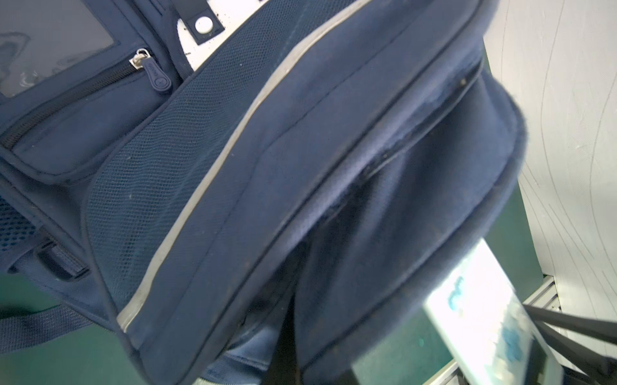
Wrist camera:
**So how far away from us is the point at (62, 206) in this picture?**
The camera sees the point at (62, 206) at a depth of 0.171 metres.

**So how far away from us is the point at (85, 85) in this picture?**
The camera sees the point at (85, 85) at a depth of 0.161 metres.

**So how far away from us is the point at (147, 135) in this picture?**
The camera sees the point at (147, 135) at a depth of 0.135 metres.

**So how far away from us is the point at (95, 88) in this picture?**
The camera sees the point at (95, 88) at a depth of 0.163 metres.

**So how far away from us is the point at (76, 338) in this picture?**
The camera sees the point at (76, 338) at a depth of 0.183 metres.

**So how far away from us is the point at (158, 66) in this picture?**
The camera sees the point at (158, 66) at a depth of 0.171 metres.

